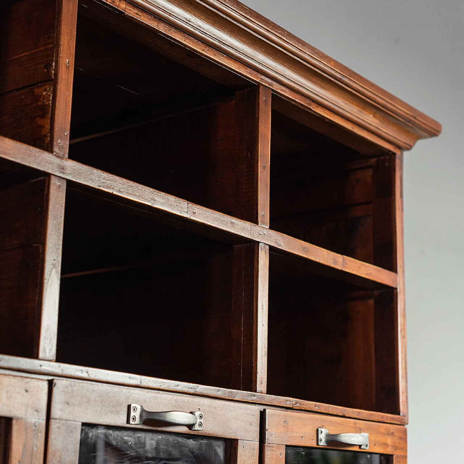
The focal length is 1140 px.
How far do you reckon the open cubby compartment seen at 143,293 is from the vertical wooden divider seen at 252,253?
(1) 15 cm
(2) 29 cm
(2)
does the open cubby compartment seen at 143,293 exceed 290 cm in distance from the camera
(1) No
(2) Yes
(1)
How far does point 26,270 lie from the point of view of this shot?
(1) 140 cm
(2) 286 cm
(1)
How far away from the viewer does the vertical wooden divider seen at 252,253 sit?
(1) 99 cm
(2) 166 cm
(2)
